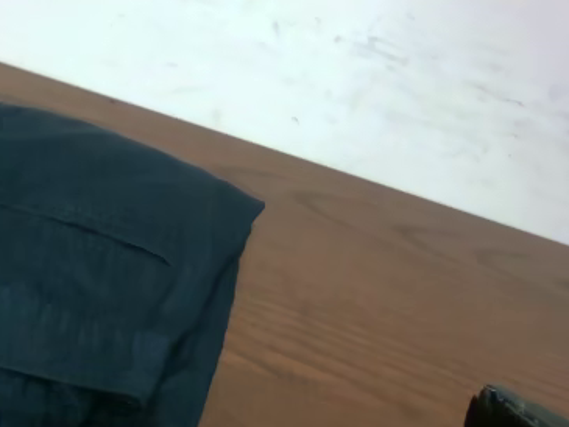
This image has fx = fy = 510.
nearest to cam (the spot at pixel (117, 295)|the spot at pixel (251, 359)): the spot at pixel (117, 295)
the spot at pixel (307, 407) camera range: 30.0cm
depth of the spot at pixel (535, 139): 58.9cm
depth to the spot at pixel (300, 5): 52.3cm
